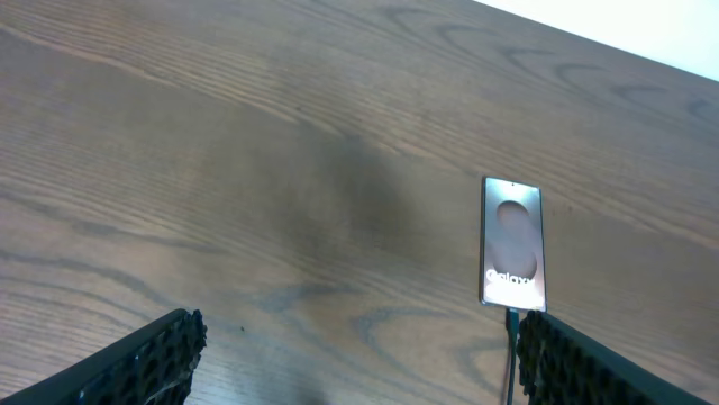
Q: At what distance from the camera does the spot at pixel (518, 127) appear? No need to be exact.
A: It's about 52 cm away.
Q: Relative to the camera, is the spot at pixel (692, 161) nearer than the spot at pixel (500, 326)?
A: no
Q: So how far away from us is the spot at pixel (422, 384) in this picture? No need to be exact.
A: Depth: 36 cm.
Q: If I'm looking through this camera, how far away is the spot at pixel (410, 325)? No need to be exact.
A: The camera is 38 cm from the spot at pixel (410, 325).
